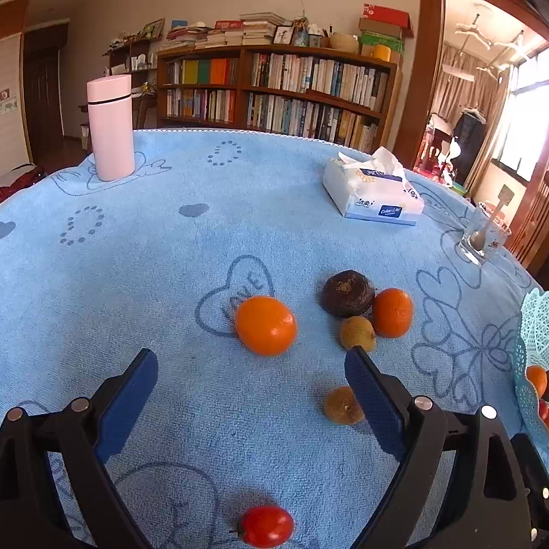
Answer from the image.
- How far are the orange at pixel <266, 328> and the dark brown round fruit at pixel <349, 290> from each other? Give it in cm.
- 7.8 centimetres.
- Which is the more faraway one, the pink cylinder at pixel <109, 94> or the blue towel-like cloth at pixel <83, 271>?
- The pink cylinder.
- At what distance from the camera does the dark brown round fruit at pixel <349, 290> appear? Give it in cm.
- 19.1 centimetres.
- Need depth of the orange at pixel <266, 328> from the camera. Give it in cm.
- 15.6 centimetres.
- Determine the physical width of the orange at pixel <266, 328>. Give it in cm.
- 4.2 centimetres.
